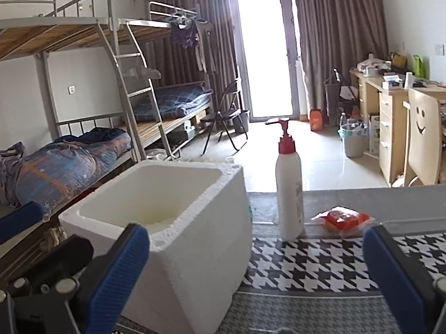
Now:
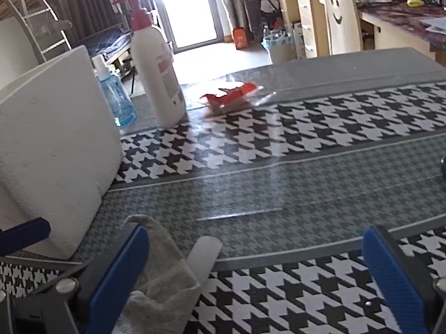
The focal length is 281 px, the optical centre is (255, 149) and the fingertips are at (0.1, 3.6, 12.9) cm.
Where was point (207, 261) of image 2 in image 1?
out of view
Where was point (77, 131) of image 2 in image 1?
[226, 243]
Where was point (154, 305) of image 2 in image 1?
out of view
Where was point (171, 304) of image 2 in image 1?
out of view
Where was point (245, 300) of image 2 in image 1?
out of view
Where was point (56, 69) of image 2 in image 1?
[223, 195]
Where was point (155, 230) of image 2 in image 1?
out of view
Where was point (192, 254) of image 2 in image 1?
out of view
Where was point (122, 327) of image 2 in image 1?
out of view
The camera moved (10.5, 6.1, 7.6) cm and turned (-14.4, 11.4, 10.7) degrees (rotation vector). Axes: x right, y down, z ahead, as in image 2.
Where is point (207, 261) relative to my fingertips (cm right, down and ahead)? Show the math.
Same point in image 1: out of view, so can't triangulate
Depth ≈ 19.6 cm
Right of the camera ≈ -3.6 cm
Down from the camera ≈ 8.4 cm
From the fingertips = (right, down, depth) − fingertips = (-3.6, 8.4, 19.6) − (0.1, 3.6, 12.9) = (-3.7, 4.8, 6.7) cm
Between the fingers? no
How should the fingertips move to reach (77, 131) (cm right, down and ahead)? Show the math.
Same point in image 1: (226, 243)
Lens distortion: too large to triangulate
Depth ≈ 25.0 cm
Right of the camera ≈ -18.6 cm
Down from the camera ≈ -1.9 cm
From the fingertips = (right, down, depth) − fingertips = (-18.6, -1.9, 25.0) − (0.1, 3.6, 12.9) = (-18.7, -5.5, 12.1) cm
Between the fingers? no
